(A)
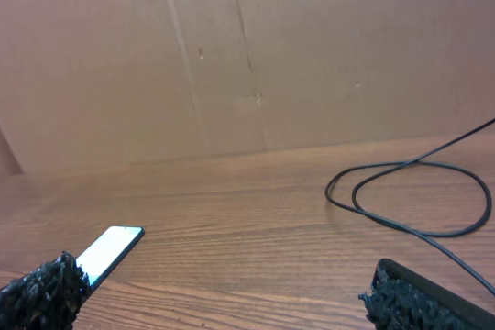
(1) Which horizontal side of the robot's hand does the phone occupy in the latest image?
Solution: left
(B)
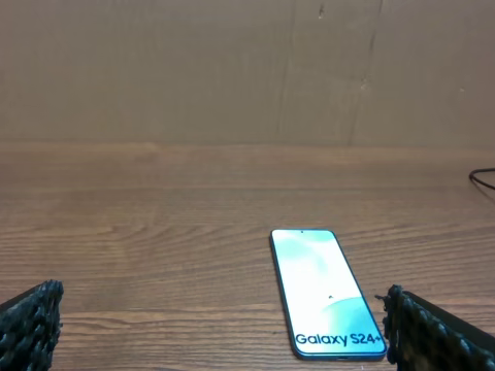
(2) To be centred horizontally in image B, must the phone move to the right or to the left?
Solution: left
